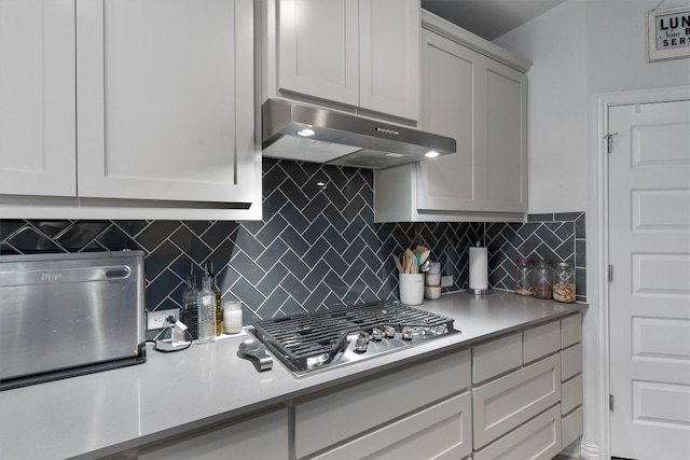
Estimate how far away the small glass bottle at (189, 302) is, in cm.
135.6
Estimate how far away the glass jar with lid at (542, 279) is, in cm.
215.4
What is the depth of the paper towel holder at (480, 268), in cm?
227.3
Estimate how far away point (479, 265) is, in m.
2.271
